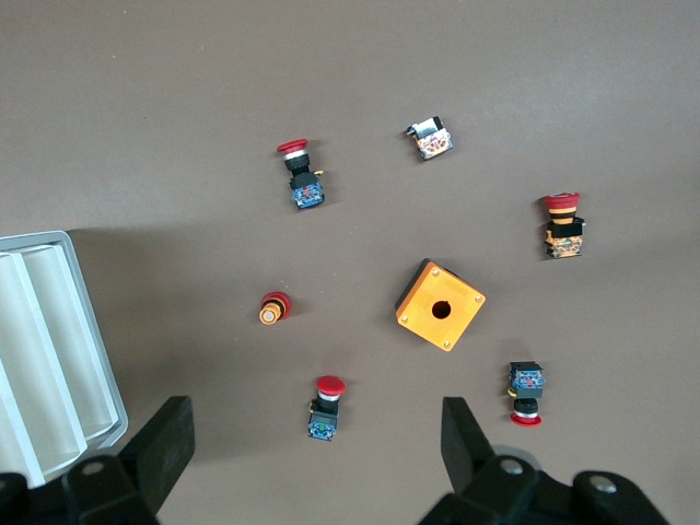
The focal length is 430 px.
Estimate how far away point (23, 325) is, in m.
0.46
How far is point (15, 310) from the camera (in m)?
0.45
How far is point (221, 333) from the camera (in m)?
0.56
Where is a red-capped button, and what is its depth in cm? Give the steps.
Location: (329, 385)
Edge pixels: (316, 385), (345, 385)
Size in the image = 345 - 316 = 29 px
Physical size ≈ 3.7 cm
Depth = focal length * physical size / size in the image = 430 * 3.7 / 29 = 54.9 cm
